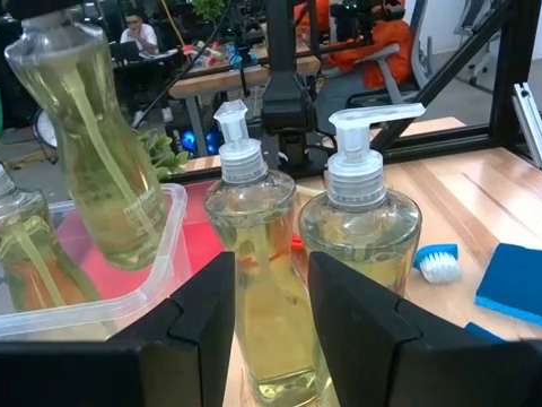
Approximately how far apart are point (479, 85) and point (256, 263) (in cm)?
406.0

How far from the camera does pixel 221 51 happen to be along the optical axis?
7.004 ft

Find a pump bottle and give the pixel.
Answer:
(93,159)

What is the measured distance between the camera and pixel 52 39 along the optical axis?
21.2 centimetres

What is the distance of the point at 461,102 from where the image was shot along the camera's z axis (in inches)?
129.07

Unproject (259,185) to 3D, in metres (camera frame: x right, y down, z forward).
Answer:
(-0.008, -0.011, 0.222)

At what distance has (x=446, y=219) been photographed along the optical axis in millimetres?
502

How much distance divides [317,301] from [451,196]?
51.8cm

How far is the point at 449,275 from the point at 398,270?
0.807 feet

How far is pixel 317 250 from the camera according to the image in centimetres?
18.5

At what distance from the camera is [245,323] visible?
253mm

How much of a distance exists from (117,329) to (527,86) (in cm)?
68.4

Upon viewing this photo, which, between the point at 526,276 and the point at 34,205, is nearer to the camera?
the point at 34,205

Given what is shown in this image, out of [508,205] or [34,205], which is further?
[508,205]

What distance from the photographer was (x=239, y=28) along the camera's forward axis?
1.78m

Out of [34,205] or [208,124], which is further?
[208,124]

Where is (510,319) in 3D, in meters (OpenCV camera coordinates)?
(0.221, 0.107, 0.354)

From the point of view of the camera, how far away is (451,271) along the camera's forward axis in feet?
1.29
